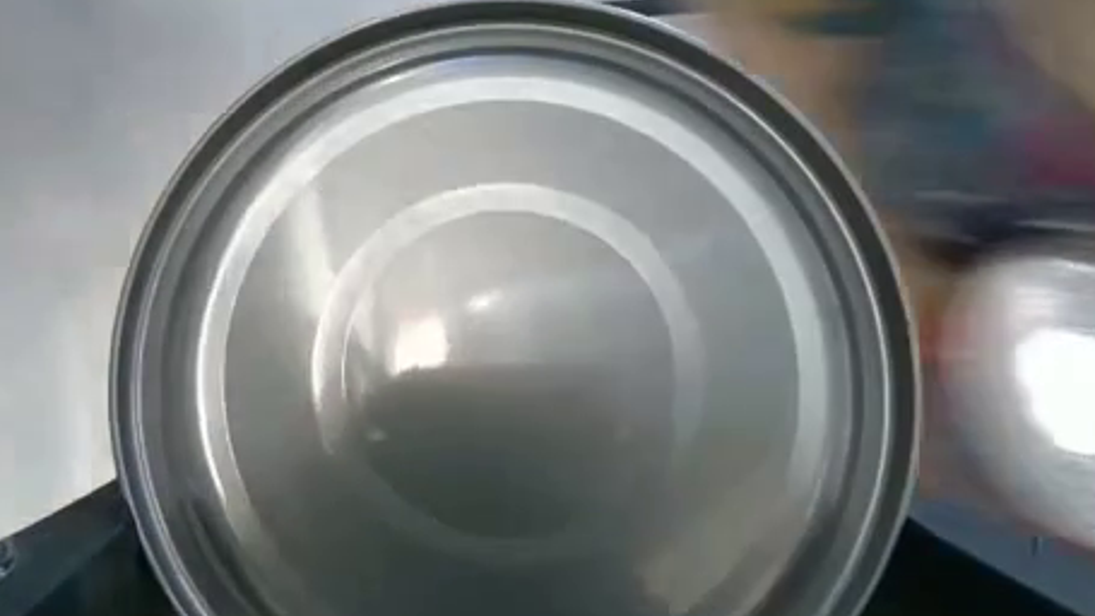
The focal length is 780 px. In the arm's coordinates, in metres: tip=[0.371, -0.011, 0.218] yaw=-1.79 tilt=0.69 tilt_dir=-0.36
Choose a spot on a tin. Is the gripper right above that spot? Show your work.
Tin: at (511, 378)
Spot straight below the gripper: (512, 488)
Gap right in the picture ≈ -0.007 m
Gap up in the picture ≈ 0.007 m
Picture right, in the arm's axes = (cos(yaw), sin(yaw)) = (cos(-1.79), sin(-1.79)) = (-0.217, -0.976)
Picture up, in the arm's axes = (-sin(yaw), cos(yaw)) = (0.976, -0.217)
Move = gap right × picture right + gap up × picture up = -0.007 × (-0.217, -0.976) + 0.007 × (0.976, -0.217) = (0.008, 0.005) m
New position = tip + move = (0.371, -0.011) + (0.008, 0.005) = (0.379, -0.006) m
Distance to move = √(0.008² + 0.005²) = 0.009 m
Lined up (within 0.02 m)? 0.009 < 0.02, so yes
